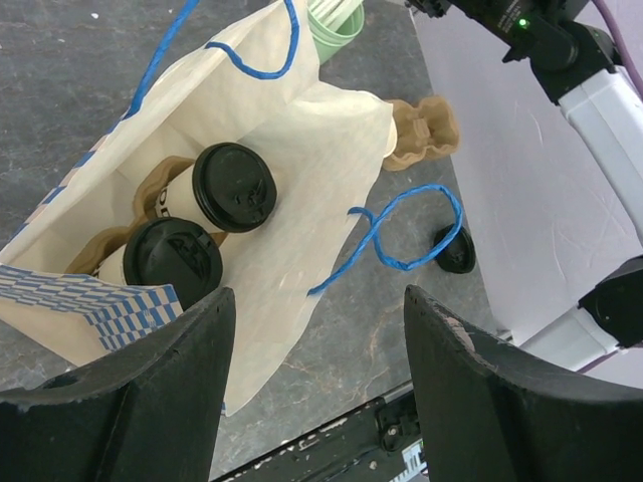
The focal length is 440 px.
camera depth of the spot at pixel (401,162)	0.68 m
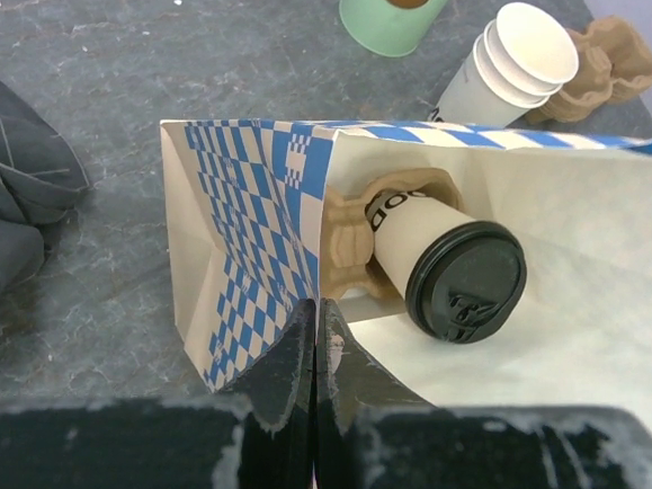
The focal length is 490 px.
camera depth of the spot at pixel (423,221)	0.33 m
